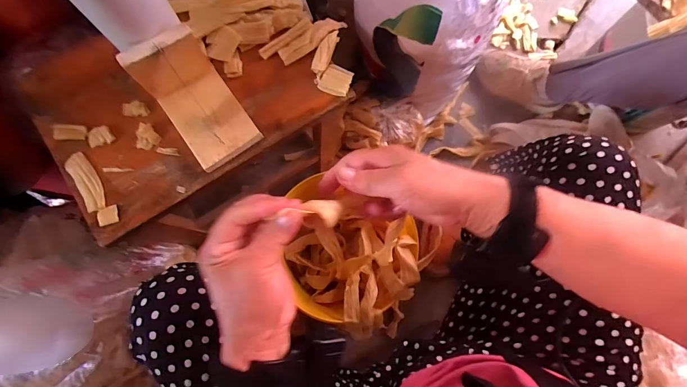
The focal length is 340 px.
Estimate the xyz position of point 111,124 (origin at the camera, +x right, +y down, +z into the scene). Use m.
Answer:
(-0.282, -0.084, 0.418)

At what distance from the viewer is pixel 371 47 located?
0.689 metres

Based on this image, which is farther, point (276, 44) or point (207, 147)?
point (276, 44)

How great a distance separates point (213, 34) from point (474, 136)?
665 mm

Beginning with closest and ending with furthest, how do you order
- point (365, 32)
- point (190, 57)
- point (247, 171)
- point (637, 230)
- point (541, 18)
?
point (637, 230) < point (190, 57) < point (365, 32) < point (247, 171) < point (541, 18)

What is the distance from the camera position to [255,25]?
42.9cm

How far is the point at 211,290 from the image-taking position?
25.9 centimetres

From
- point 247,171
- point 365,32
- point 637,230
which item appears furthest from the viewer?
point 247,171

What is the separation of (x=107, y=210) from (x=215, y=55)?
0.224m

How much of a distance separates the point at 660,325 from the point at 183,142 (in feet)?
1.563

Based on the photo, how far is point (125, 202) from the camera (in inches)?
15.69

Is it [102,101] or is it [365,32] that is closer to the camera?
[102,101]

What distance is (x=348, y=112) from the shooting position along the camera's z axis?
81.3 cm

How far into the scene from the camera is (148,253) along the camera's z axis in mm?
510

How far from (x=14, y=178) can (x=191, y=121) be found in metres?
0.514

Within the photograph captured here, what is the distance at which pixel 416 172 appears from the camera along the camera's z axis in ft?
0.866

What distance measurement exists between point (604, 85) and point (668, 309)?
1.900 feet

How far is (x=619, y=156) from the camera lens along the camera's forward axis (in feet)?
1.248

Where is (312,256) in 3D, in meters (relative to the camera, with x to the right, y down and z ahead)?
(-0.063, 0.130, 0.705)

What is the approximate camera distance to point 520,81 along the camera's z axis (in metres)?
0.833

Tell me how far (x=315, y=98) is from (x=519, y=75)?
0.634 meters

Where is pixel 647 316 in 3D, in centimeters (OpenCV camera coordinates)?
(23.1, 9.4, 26.1)

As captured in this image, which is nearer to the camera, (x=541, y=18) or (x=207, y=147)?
(x=207, y=147)
